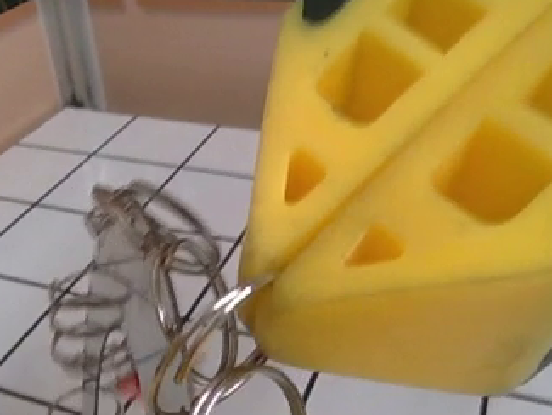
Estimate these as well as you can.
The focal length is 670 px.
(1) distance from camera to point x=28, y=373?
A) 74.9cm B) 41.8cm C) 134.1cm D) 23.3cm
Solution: B)
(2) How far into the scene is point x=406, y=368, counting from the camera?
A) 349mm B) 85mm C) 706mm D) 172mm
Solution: B)
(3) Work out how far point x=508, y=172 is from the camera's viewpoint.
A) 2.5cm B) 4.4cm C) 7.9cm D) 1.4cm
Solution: C)
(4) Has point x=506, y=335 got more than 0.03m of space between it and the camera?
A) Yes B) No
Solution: A)
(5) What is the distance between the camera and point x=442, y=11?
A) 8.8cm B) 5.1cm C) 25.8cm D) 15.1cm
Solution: A)
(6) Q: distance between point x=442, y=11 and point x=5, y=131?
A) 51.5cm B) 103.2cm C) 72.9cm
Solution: C)
